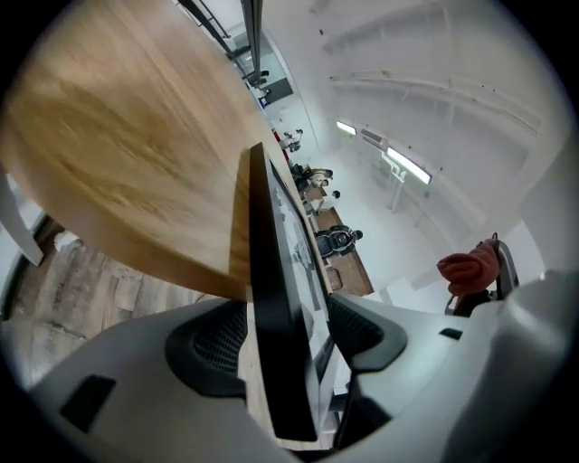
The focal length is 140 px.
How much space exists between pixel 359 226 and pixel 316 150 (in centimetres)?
436.3

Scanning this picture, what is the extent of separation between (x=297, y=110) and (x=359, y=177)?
3637 mm

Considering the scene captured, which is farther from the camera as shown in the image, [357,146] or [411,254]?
[357,146]

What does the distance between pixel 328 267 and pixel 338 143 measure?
562.7 centimetres

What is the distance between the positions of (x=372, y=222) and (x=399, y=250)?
105.5cm

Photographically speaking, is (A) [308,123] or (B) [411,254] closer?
(B) [411,254]

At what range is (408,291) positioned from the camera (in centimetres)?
221.7

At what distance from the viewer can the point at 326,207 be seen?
4.156 m

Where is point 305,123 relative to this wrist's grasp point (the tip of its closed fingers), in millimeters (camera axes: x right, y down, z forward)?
(720, -4566, 4745)

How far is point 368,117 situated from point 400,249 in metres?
3.913

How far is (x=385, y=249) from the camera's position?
3029 mm

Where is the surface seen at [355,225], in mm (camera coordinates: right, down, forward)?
(1919, -157, 3692)

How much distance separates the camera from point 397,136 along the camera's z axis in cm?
242.4

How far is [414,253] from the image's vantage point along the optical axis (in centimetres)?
261.3

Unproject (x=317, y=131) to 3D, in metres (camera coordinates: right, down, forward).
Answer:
(1.320, -4.379, 5.184)

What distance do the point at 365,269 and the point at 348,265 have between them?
0.449 meters

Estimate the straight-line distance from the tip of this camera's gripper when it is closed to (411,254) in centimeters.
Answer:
395.6

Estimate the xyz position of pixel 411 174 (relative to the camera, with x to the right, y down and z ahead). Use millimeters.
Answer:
(2949, -1347, 2496)

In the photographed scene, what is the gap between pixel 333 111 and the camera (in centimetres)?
451.0

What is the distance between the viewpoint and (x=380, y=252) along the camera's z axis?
3.058 meters

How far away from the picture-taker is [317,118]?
4.758m

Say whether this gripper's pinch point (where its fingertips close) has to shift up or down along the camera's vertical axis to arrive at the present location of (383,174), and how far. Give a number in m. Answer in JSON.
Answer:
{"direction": "up", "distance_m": 1.784}

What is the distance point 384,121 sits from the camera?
2.601 meters
